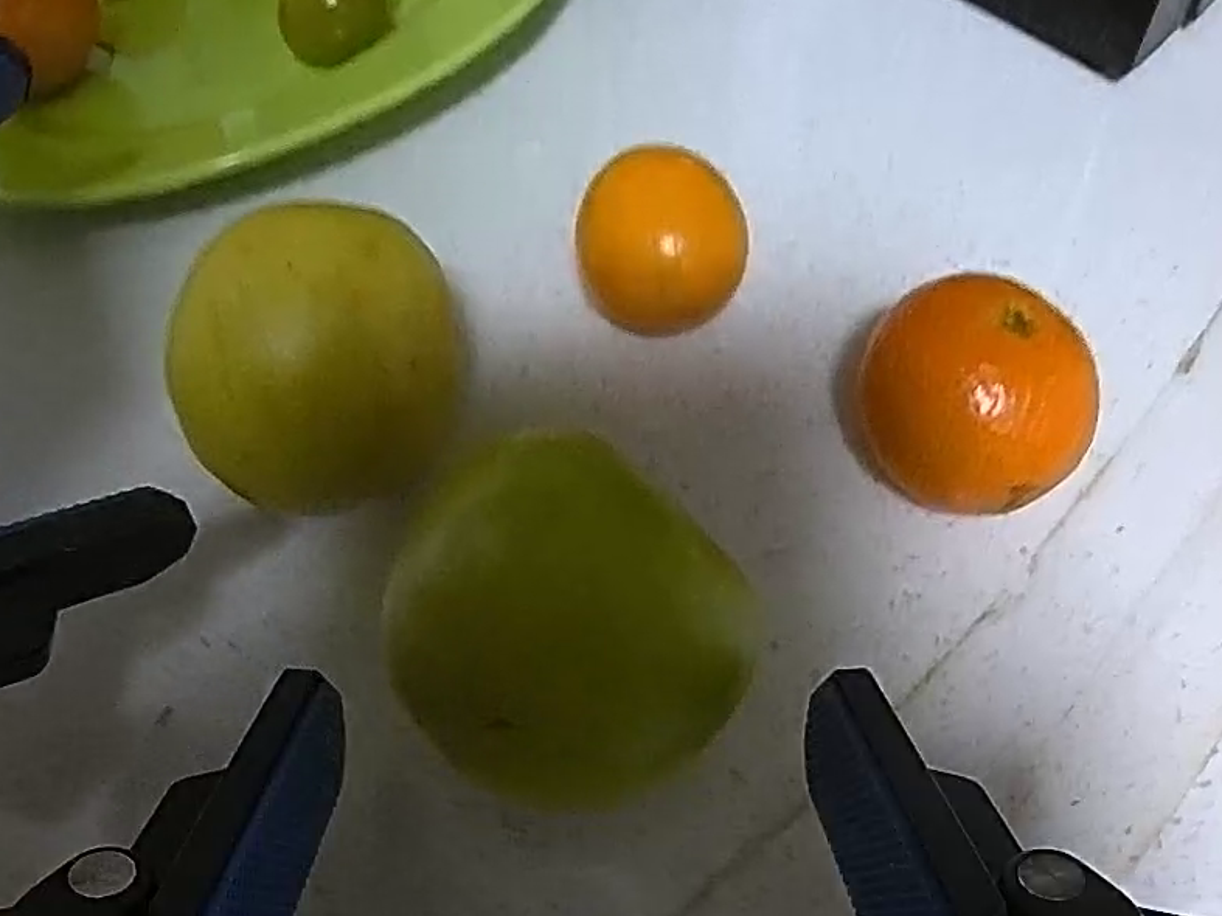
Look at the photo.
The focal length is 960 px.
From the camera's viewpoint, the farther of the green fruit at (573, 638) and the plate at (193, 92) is the plate.
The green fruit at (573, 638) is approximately 4.5 cm in width.
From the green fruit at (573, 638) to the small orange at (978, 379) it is 7.8 cm.
